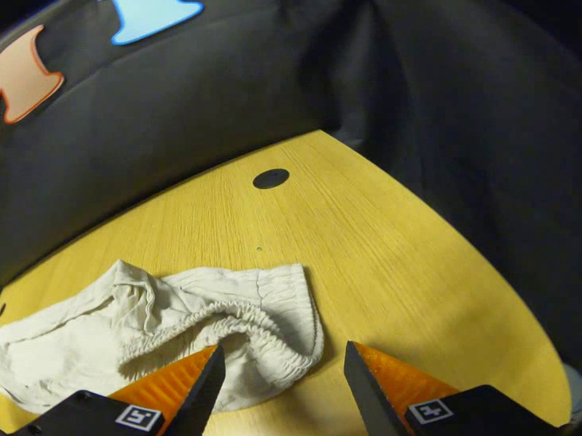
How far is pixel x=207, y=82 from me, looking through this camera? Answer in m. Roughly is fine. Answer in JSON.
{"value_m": 0.34}
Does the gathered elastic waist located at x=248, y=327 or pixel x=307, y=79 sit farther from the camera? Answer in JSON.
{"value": "pixel x=307, y=79"}
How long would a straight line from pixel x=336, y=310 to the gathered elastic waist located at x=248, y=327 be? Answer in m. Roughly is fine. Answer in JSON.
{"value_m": 0.07}
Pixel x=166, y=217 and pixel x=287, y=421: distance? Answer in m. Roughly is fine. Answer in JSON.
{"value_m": 0.34}
